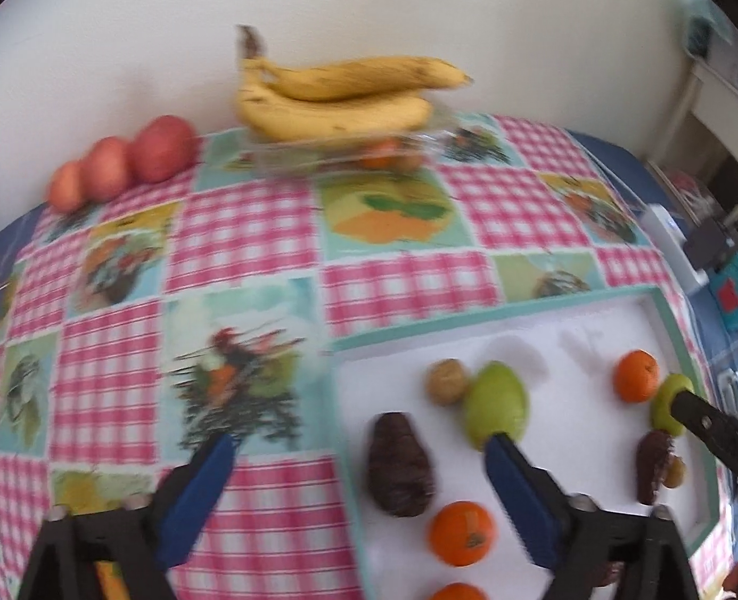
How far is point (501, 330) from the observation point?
0.675 feet

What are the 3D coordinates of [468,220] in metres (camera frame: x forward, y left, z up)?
(0.255, -0.081, 0.066)

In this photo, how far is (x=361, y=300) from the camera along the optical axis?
217mm

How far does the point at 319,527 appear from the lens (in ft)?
0.478

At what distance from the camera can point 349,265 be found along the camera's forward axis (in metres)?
0.227

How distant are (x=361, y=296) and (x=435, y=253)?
0.212ft

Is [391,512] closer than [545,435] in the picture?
Yes

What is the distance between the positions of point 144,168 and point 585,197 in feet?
1.573

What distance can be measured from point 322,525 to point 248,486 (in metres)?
0.048

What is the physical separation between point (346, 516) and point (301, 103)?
0.306 metres

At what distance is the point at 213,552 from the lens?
131 millimetres

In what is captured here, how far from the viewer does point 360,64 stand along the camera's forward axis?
23.4 cm

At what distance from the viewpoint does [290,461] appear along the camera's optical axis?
0.540 feet

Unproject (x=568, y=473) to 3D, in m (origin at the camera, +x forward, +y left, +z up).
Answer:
(0.158, -0.130, -0.106)

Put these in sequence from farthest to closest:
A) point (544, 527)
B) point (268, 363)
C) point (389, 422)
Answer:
point (268, 363)
point (389, 422)
point (544, 527)

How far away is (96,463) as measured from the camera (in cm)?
14.7

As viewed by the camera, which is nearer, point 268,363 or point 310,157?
point 268,363
